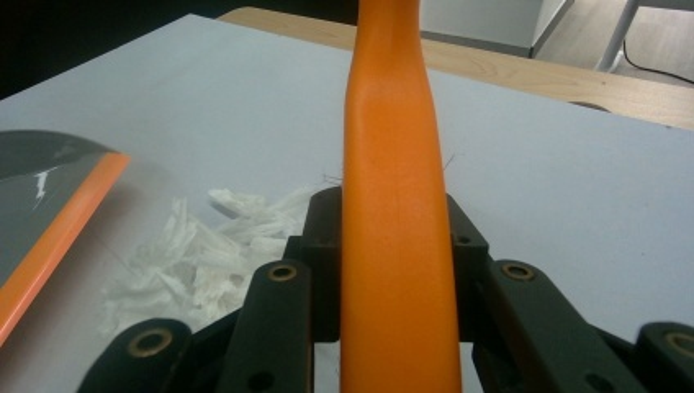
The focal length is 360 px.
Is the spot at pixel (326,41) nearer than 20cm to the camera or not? No
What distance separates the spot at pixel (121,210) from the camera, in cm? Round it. It's 26cm away.
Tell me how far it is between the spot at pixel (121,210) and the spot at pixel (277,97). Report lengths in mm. About 167mm, straight-line.
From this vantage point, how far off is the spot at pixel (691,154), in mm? Maybe 239mm.
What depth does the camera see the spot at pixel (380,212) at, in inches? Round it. Maybe 3in.
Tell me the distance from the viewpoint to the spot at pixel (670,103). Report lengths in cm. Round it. Its depth is about 30cm.
